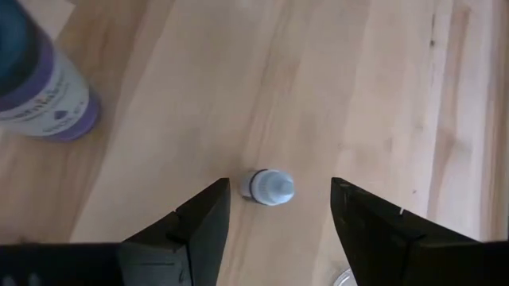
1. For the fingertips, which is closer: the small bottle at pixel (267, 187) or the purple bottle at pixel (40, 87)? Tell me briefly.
Go with the small bottle.
